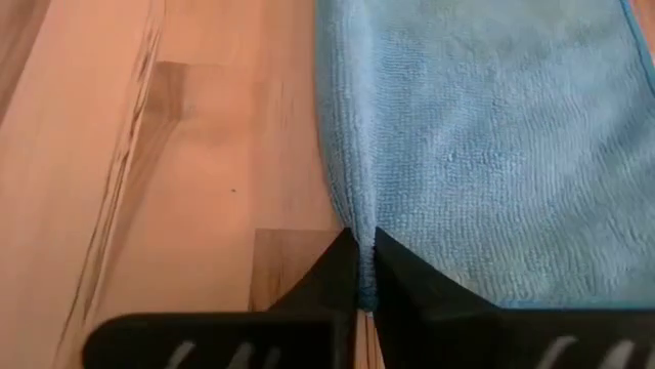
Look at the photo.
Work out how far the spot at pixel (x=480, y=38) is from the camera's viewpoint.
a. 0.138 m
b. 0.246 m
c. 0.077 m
a.
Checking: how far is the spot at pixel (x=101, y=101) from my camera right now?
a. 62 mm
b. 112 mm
b.
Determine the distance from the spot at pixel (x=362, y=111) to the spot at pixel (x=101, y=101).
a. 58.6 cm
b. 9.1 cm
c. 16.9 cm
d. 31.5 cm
b.
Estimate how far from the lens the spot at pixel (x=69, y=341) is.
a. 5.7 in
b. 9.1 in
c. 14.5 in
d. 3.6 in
d.
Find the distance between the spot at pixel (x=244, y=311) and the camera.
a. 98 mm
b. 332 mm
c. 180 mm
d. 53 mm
a.
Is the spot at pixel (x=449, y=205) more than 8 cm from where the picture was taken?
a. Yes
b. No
a.
